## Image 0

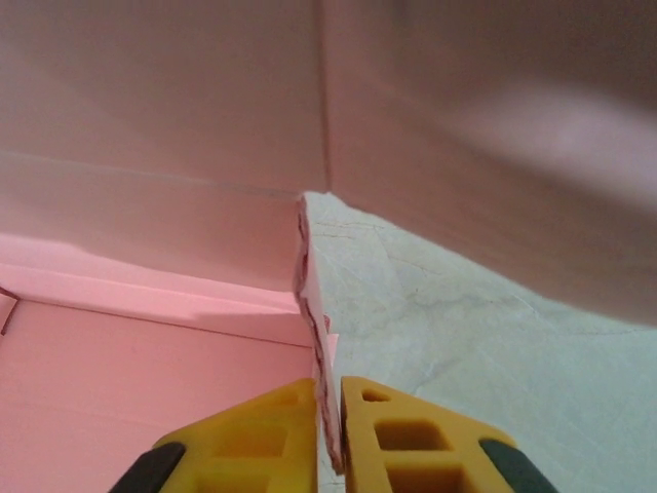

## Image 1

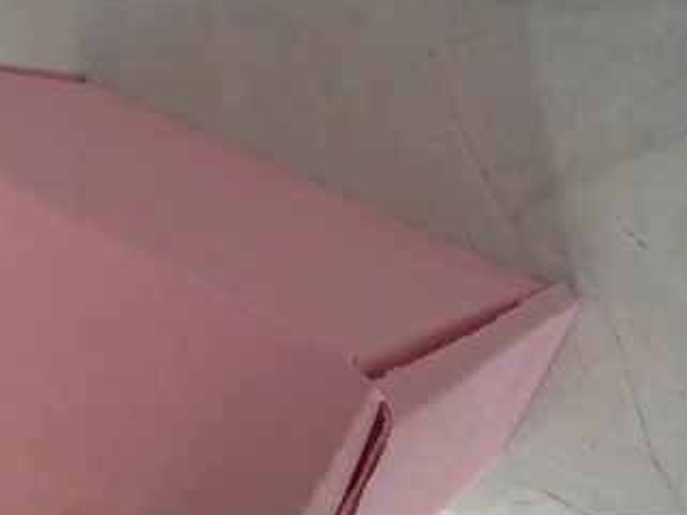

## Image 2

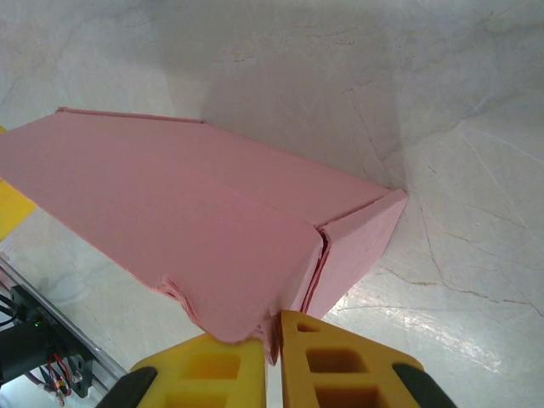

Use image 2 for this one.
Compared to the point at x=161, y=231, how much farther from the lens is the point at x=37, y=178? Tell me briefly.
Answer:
About 2.1 cm further away.
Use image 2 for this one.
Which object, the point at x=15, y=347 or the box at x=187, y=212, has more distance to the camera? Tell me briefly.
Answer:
That would be the point at x=15, y=347.
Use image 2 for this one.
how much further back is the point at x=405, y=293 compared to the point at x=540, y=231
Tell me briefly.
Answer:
Something like 3.7 cm.
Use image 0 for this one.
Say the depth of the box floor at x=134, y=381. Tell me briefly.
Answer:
It's about 17.4 cm away.
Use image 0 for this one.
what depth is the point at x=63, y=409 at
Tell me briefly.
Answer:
I'd say 17.0 cm.
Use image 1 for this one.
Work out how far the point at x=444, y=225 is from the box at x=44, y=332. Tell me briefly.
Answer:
About 11.1 cm apart.
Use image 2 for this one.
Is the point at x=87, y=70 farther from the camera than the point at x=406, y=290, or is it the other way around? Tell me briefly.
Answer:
I'd go with the point at x=87, y=70.
